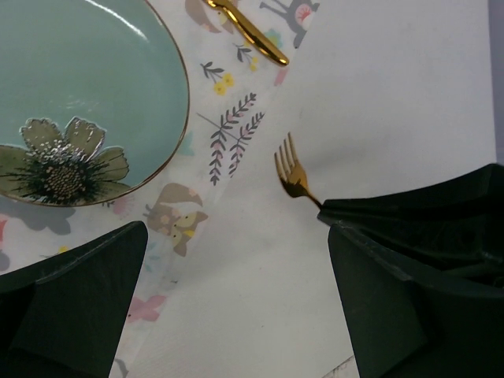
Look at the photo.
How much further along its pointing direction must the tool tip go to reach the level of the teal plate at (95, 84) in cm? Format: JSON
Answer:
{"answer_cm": 16}
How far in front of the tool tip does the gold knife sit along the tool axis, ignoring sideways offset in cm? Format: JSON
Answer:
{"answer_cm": 27}
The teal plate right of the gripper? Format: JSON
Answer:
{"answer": false}
